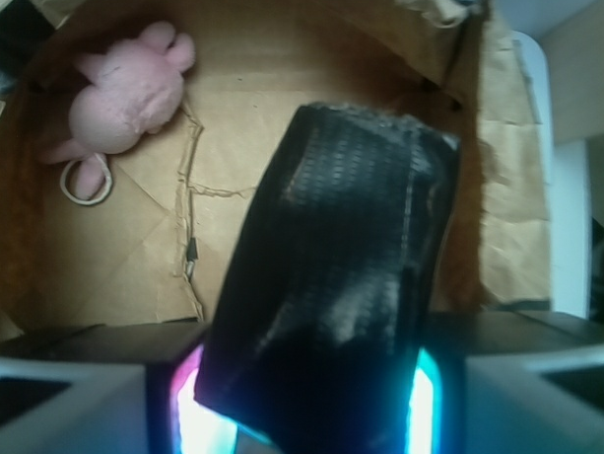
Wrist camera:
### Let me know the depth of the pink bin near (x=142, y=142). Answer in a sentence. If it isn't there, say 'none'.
none

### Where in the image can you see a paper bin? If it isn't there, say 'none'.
(x=503, y=184)

